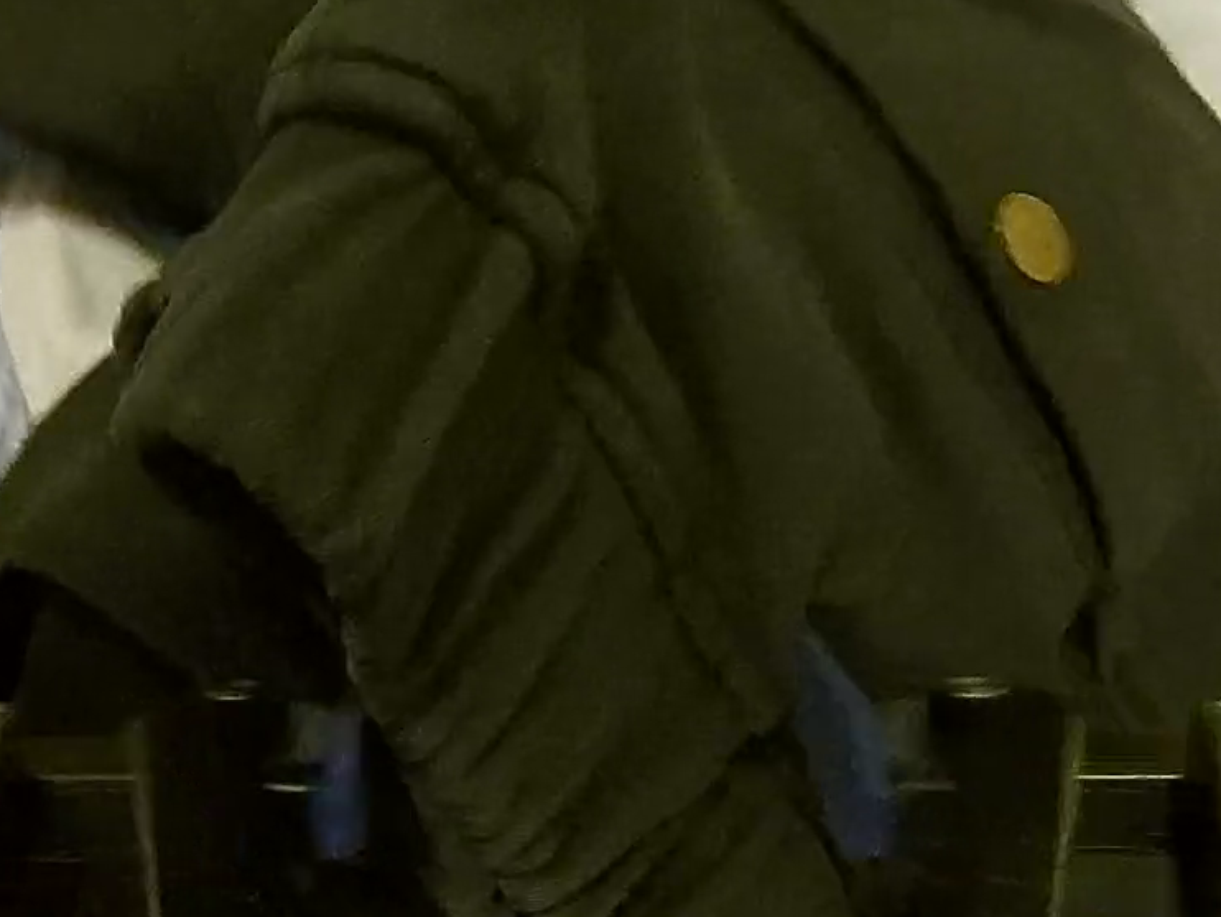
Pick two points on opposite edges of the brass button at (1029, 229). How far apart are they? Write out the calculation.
Real size ≈ 1.6 cm
Opposite edges: (1009, 195), (1061, 282)
Apparent size = √((1061 - 1009)² + (282 - 195)²) = 101 px
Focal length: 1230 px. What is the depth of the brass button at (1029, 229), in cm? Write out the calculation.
Depth = focal length · real size / apparent size = 1230 · 1.6 / 101 = 19.5 cm
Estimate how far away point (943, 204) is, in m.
0.179
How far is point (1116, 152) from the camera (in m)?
0.202
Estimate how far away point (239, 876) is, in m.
0.068
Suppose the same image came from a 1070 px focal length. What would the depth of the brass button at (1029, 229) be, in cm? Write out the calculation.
Depth = focal length · real size / apparent size = 1070 · 1.6 / 101 = 17.0 cm
